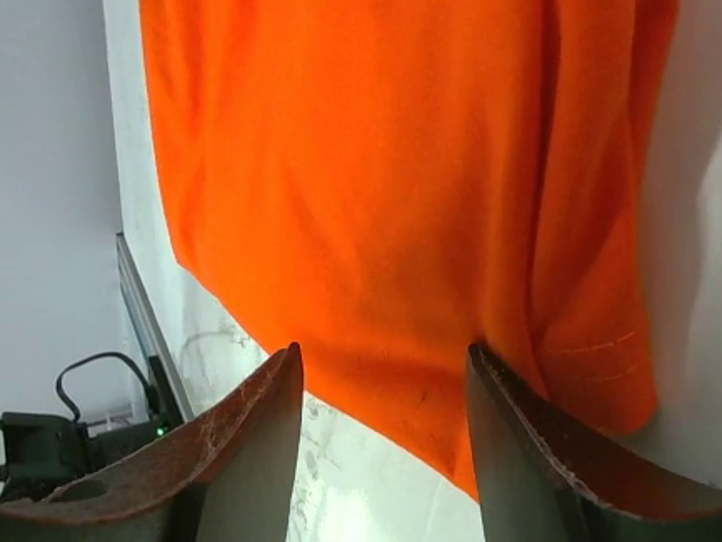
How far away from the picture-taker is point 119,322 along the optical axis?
860 mm

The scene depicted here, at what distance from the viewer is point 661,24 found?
0.097 meters

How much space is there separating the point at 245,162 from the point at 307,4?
6.4cm

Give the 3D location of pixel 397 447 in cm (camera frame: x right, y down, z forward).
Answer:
(1.2, 5.6, 20.6)

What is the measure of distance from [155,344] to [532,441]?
23.63 inches

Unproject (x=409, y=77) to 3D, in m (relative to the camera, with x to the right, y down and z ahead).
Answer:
(0.011, -0.042, 0.142)

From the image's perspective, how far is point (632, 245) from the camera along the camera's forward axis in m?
0.107

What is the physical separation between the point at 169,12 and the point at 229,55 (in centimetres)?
3.8

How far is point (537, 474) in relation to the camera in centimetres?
7.9

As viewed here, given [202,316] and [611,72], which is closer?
[611,72]

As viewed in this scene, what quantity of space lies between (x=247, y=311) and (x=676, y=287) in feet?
0.521

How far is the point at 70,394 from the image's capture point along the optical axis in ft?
2.896

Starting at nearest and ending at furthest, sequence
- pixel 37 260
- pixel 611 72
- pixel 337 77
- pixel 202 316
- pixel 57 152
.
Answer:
pixel 611 72
pixel 337 77
pixel 202 316
pixel 57 152
pixel 37 260

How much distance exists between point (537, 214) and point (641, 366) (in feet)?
0.106

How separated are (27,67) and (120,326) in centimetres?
34.2

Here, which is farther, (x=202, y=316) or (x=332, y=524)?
(x=202, y=316)

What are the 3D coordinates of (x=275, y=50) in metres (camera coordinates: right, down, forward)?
(-0.025, -0.064, 0.191)

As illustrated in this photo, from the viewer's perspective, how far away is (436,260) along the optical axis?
0.146 meters

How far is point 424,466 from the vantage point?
192 mm

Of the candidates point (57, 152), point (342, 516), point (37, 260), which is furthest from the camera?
point (37, 260)

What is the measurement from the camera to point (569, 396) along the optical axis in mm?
122

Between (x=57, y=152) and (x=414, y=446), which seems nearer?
(x=414, y=446)

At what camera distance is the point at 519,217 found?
12.0cm
